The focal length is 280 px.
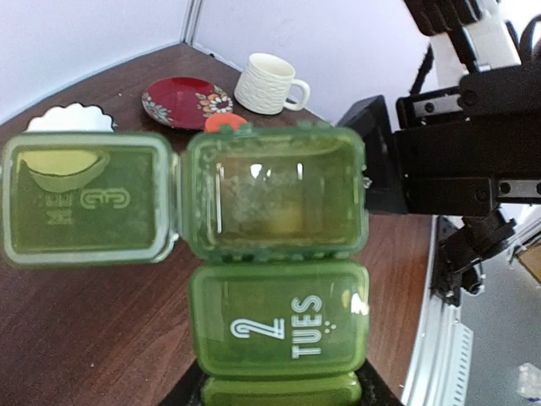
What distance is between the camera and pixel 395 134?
0.147m

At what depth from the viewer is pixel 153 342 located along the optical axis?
23.6 cm

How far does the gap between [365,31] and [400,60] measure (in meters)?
0.091

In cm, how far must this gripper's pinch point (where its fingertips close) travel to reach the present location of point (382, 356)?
28.3

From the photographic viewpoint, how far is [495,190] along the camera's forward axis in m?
0.110

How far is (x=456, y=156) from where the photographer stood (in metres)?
0.121

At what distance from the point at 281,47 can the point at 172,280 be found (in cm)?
55.1

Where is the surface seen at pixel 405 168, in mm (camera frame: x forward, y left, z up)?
(148, -71, 24)

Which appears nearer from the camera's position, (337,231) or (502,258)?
(337,231)

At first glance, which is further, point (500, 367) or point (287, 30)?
point (287, 30)

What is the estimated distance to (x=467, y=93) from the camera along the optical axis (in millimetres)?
101

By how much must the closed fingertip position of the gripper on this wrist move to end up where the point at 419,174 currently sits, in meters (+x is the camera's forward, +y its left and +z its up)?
(0.049, -0.076, 0.073)

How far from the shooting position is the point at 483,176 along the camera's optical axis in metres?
0.112

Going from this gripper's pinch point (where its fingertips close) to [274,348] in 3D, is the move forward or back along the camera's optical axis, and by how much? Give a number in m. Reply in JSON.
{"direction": "back", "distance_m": 0.034}

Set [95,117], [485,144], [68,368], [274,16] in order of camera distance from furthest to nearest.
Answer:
[274,16], [95,117], [68,368], [485,144]

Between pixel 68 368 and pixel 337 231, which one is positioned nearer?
pixel 337 231

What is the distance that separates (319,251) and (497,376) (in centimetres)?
54.6

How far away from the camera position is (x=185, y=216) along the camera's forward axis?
6.1cm

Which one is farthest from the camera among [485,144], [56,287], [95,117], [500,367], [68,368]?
[500,367]

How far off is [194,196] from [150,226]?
0.012m

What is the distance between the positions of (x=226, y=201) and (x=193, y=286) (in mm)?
20

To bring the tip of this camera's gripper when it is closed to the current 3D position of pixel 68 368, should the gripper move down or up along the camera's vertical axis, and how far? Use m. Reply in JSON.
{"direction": "down", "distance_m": 0.092}

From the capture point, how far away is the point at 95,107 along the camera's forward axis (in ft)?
1.048

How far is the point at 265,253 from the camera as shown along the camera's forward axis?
0.061 metres

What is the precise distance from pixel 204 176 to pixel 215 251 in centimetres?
1.7

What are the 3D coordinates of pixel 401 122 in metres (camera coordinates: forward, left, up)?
(0.150, -0.072, 0.052)

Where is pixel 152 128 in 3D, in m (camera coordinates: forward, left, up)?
(0.394, 0.192, 0.126)
